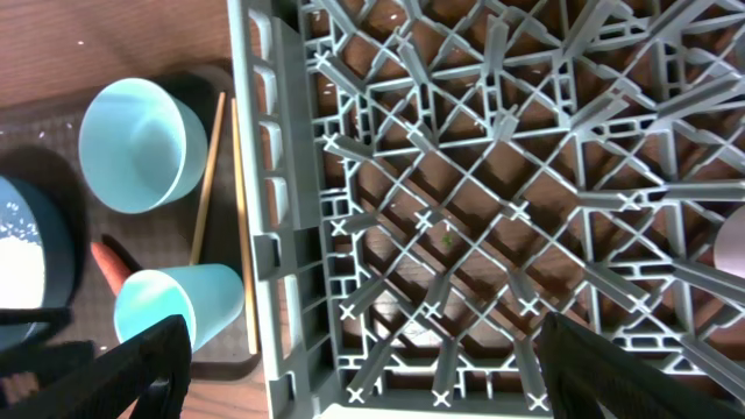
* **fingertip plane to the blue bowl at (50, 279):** 24.4 centimetres.
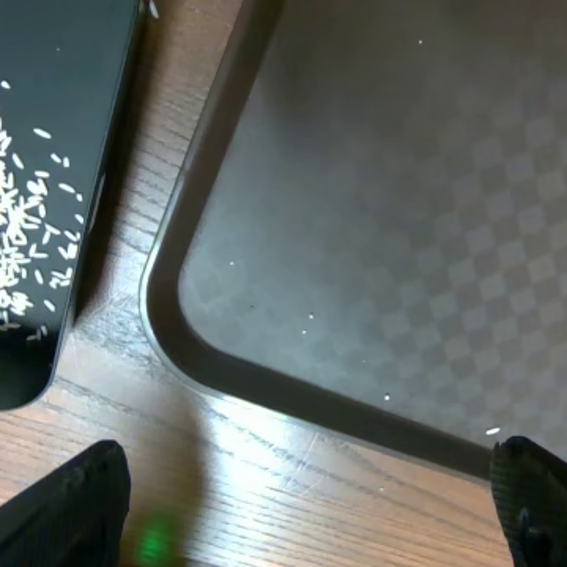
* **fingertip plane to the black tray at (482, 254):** 15.1 centimetres.
